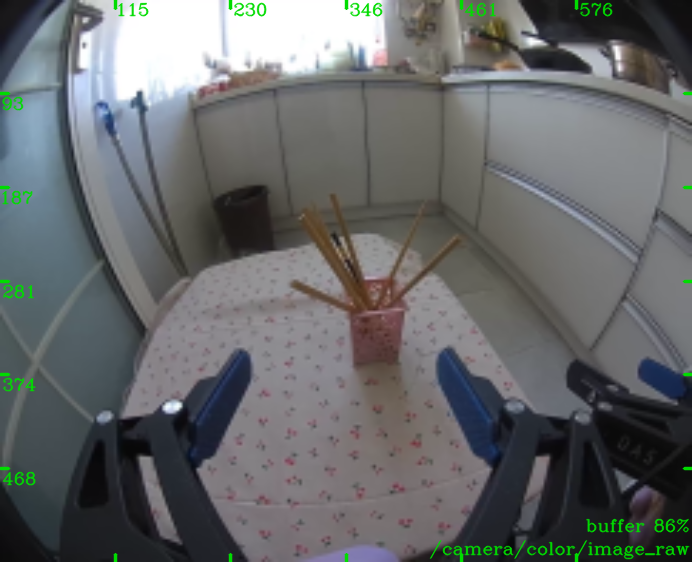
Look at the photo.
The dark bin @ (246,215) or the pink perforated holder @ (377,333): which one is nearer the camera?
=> The pink perforated holder.
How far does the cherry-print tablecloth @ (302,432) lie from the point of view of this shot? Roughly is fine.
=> 296 mm.
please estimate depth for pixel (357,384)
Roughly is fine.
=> 352 mm.
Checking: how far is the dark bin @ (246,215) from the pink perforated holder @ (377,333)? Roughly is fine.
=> 863 mm.
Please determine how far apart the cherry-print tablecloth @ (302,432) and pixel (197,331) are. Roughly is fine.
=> 293 mm.
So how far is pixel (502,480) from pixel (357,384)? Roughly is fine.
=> 327 mm.
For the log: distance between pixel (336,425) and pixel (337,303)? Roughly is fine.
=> 158 mm.
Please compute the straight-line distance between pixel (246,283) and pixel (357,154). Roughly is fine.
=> 929 mm.
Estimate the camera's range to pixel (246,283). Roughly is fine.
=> 559 mm.
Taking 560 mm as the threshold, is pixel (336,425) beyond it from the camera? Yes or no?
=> No.
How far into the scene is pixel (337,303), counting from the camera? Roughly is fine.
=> 288 mm.
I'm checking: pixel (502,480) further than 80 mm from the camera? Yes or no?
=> No.
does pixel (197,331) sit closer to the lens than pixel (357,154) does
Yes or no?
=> Yes.
